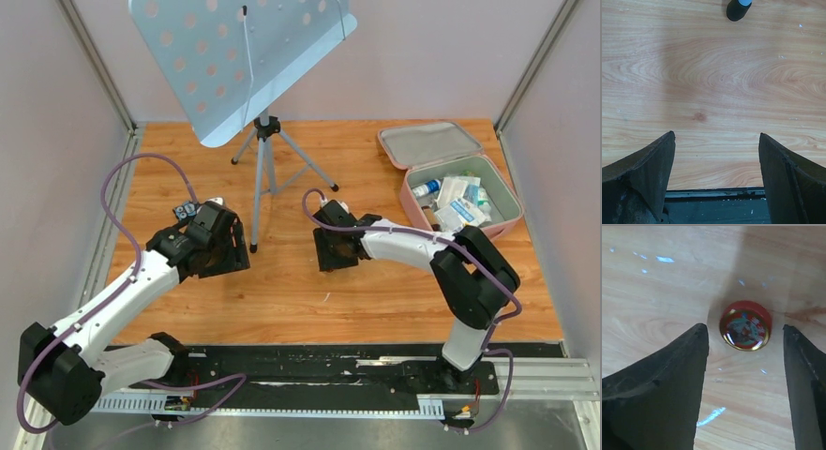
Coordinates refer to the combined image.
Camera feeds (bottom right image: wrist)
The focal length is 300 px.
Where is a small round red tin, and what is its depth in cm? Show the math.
Position in the image: (745, 325)
Edge pixels: (719, 325), (772, 325)
Span in the image = 772 - 719 = 53 px
Real span ≈ 2.6 cm
Distance = focal length · real span / span in the image = 300 · 2.6 / 53 = 14.7 cm
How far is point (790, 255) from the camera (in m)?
0.133
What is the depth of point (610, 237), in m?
0.141
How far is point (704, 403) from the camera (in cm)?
18.3
